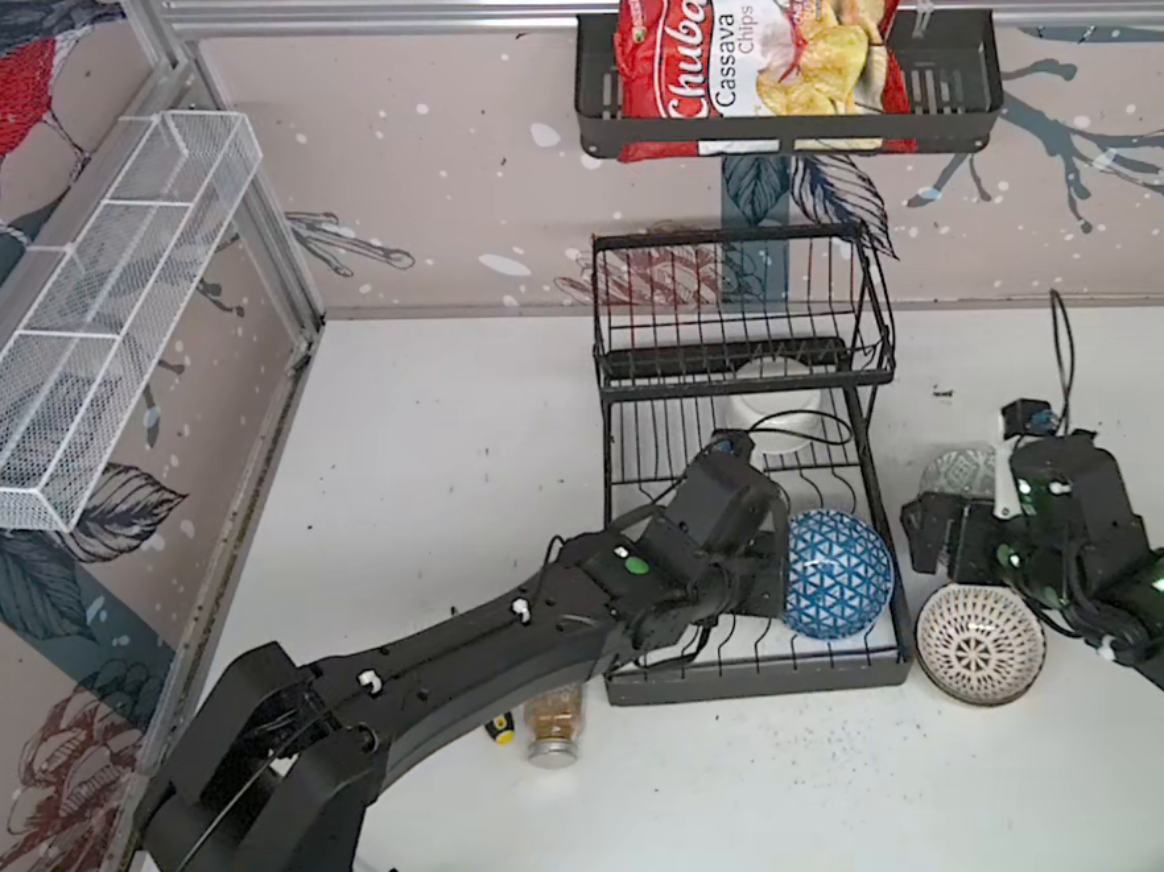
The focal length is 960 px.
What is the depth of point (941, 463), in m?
0.976
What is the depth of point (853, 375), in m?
0.838
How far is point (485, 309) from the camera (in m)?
1.255
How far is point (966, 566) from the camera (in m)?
0.739
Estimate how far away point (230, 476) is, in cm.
112.0
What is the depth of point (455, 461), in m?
1.086
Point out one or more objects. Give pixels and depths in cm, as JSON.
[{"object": "red cassava chips bag", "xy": [692, 41], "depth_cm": 88.8}]
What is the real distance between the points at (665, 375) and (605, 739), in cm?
42.2
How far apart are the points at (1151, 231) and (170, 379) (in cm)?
114.8
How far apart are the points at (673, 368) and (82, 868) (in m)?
0.730
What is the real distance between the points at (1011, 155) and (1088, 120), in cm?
9.0
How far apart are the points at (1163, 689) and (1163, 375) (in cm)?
68.9
